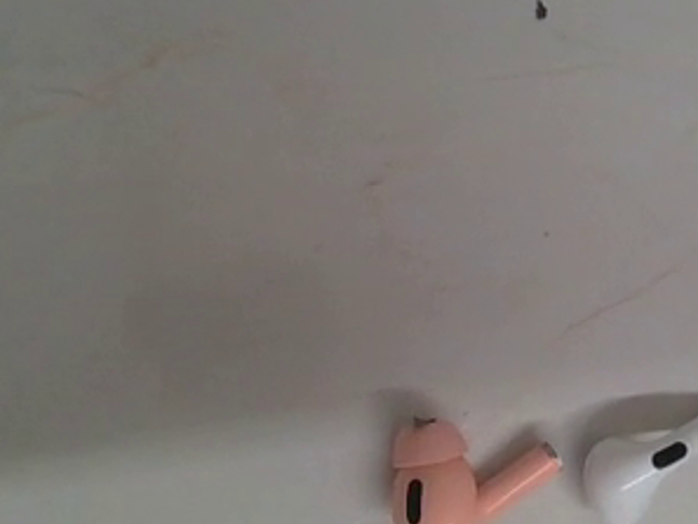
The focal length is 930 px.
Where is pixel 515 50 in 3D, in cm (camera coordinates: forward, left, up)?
(17.2, -3.1, 3.9)

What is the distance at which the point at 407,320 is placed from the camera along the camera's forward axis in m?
0.167

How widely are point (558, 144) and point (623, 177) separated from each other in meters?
0.014

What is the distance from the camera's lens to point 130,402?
160 mm

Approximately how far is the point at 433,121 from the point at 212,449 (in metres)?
0.070

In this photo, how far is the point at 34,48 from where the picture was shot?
0.531 feet

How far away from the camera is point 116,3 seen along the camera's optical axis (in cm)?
16.4

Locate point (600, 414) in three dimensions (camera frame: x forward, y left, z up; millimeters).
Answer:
(170, -48, -29)

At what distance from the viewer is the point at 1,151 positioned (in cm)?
16.0

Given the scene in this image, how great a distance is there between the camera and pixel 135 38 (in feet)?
0.538

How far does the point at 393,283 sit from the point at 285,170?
27mm

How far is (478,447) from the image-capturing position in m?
0.167

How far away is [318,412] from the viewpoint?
0.164m

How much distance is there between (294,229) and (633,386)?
0.230 feet

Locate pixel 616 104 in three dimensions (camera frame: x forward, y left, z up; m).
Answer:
(0.173, -0.051, 0.030)

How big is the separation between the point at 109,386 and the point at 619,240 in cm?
9.5

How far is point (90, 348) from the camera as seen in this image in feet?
0.525
